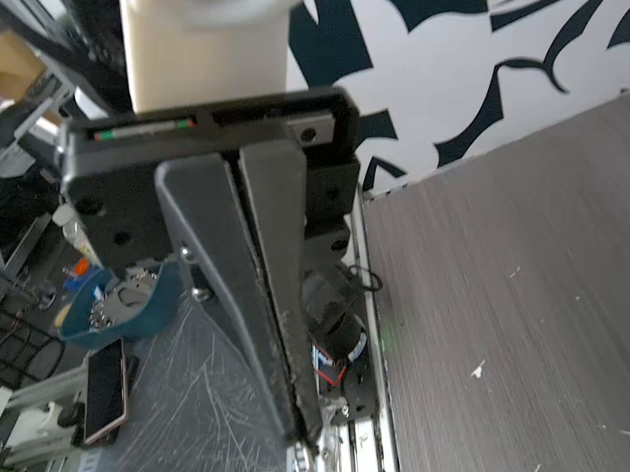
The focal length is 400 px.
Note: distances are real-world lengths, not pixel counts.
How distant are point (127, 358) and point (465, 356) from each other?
55.5cm

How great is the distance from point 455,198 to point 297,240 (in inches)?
20.75

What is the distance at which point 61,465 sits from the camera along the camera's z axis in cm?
60.5

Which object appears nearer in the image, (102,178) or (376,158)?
(102,178)

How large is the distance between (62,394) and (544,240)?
2.697ft

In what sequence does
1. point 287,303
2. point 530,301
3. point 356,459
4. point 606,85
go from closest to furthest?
1. point 287,303
2. point 356,459
3. point 530,301
4. point 606,85

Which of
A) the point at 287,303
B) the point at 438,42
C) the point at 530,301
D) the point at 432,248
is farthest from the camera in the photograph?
the point at 438,42

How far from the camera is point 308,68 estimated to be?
2.004 ft

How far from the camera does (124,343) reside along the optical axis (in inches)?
27.33

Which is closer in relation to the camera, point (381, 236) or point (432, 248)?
point (432, 248)

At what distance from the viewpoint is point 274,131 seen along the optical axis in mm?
127

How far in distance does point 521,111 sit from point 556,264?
1.004ft

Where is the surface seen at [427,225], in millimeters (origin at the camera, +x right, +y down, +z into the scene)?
(163, -12, 583)

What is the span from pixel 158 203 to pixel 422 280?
448 millimetres

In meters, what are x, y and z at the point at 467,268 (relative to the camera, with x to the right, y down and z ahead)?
(0.194, 0.040, 0.507)

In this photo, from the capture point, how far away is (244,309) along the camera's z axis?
0.10 m

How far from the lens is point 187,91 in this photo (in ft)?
0.42

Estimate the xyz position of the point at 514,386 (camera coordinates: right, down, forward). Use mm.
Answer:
(201, 143, 392)

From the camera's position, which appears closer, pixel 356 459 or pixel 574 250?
pixel 356 459

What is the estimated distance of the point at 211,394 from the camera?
55.9cm

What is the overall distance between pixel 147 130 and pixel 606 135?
0.61 meters

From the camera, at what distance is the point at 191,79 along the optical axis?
12.3 centimetres

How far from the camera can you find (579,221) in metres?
0.48
